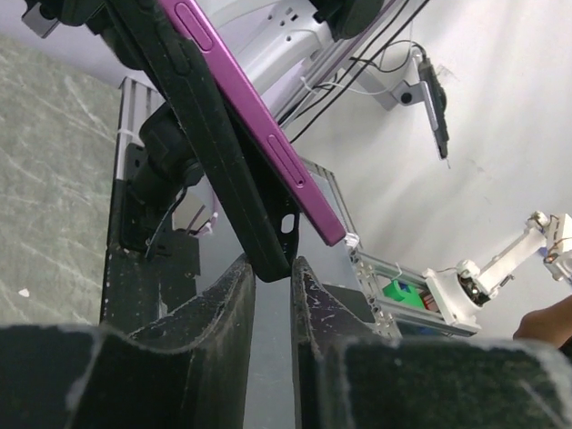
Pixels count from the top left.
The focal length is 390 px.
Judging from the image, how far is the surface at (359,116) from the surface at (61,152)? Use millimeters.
About 807 millimeters, straight-line.
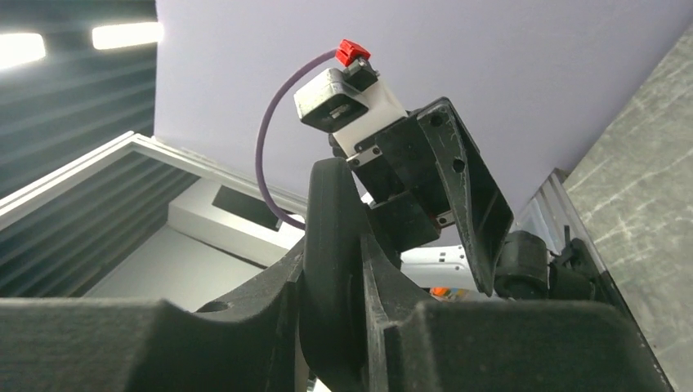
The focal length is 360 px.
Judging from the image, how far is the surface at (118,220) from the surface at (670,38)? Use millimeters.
About 3379 millimeters, straight-line.
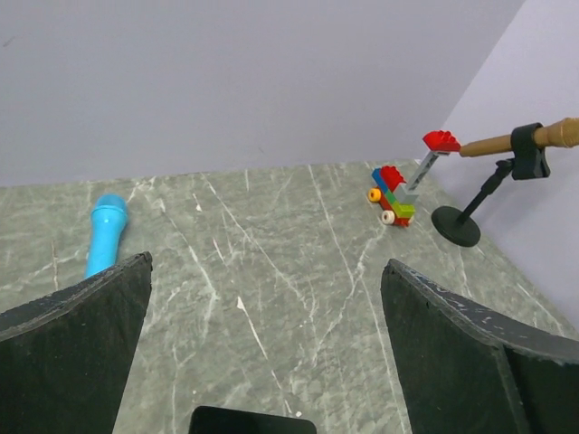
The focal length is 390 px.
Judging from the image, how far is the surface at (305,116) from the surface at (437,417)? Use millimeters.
About 694 millimeters, straight-line.
